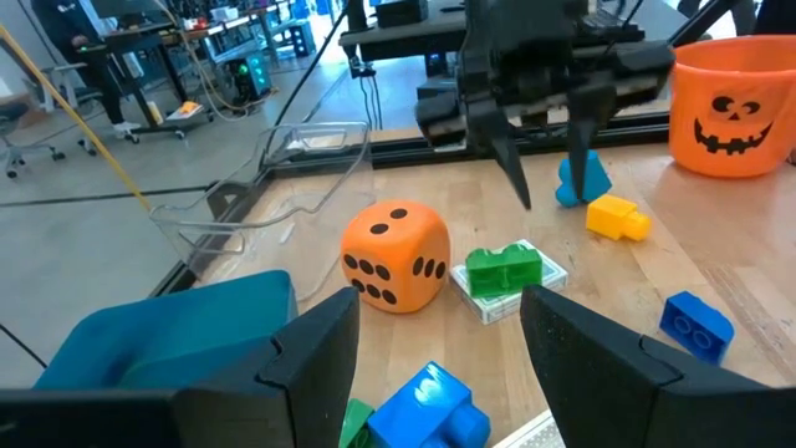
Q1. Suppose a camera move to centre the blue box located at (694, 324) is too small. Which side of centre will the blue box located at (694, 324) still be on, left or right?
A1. Right.

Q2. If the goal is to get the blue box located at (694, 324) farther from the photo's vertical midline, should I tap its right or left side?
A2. Left.

